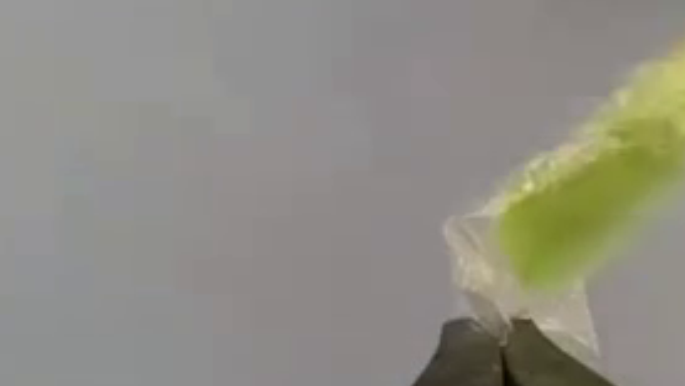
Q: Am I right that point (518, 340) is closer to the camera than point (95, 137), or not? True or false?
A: True
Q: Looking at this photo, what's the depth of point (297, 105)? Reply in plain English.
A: Roughly 22.5cm.
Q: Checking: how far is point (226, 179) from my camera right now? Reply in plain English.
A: Close to 20.2cm.
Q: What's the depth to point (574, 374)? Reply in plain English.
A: Looks like 8.3cm.
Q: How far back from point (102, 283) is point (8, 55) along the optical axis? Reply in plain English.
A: It's 4.1cm deeper.
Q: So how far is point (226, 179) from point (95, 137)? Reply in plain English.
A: It comes to 3.4cm.
